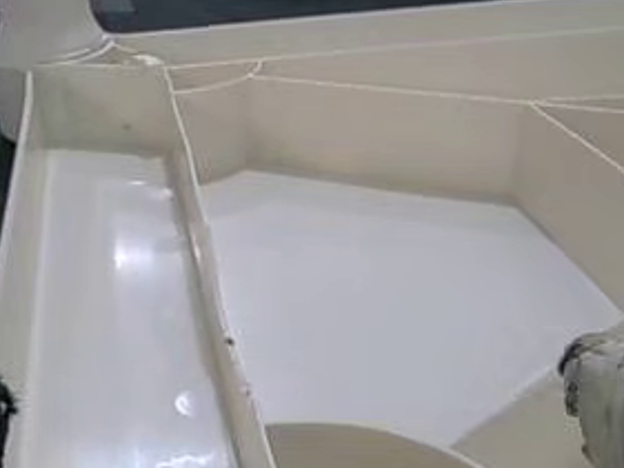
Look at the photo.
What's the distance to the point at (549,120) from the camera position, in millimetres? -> Close to 291 mm.
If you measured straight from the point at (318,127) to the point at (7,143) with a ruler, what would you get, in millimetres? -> 130 mm or so.
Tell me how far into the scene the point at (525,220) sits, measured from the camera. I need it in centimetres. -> It's roughly 29.5 cm from the lens.
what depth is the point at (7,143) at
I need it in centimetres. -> It's roughly 36.0 cm from the lens.
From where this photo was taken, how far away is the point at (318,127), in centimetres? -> Looks like 32.5 cm.
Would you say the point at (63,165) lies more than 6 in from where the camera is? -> yes
